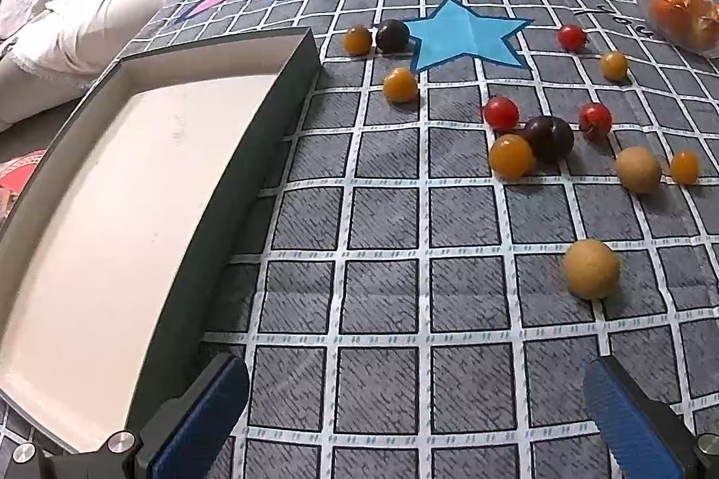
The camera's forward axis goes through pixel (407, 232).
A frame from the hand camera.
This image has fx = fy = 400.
Write the position of the tan ball relative to the camera as x, y, z, in cm, using the axes x forward, y left, z up.
=> (15.9, -7.4, -1.2)
Give me the signed offset of the dark plum from the camera along each of the axes x forward, y left, z up, in cm.
=> (20.1, -7.1, 5.5)
